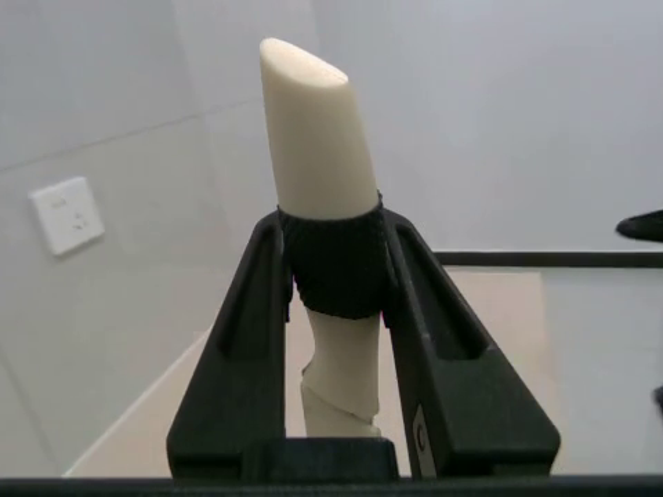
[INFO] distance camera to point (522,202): 2.06 m
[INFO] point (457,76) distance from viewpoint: 1.85 m
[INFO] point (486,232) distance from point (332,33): 1.10 m
